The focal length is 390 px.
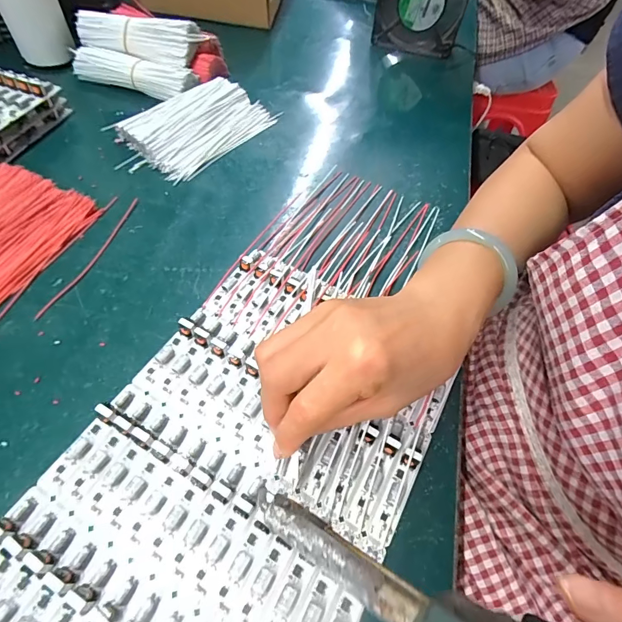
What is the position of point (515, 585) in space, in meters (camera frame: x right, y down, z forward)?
(0.146, 0.196, 0.276)

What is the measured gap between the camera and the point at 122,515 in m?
0.221

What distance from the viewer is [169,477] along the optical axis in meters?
0.234

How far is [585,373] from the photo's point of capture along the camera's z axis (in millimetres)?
205

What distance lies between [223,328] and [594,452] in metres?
0.247

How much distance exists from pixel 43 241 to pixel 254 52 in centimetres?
39.5

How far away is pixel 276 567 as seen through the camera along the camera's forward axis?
8.38 inches

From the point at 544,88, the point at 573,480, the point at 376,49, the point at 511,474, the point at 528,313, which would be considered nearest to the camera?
the point at 573,480

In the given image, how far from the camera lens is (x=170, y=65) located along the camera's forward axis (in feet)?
1.473

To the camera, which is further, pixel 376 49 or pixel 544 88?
pixel 544 88

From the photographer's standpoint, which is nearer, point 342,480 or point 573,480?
point 342,480

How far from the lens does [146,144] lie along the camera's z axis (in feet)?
1.291

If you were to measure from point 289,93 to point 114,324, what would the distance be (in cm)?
36.9

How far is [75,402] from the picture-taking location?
25.7 centimetres

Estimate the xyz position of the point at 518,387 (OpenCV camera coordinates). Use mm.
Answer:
(168, 62, 310)

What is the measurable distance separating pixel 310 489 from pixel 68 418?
16.1 centimetres

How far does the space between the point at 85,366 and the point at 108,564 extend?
127 millimetres

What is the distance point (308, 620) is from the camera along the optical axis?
19.5 cm

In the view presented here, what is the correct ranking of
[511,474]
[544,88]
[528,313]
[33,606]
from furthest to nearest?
[544,88] > [528,313] > [511,474] > [33,606]

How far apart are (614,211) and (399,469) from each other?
0.604 ft

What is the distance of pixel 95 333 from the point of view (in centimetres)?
28.7

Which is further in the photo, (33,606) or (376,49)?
(376,49)

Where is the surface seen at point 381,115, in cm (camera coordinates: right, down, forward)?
(8.8, -24.3, 48.1)
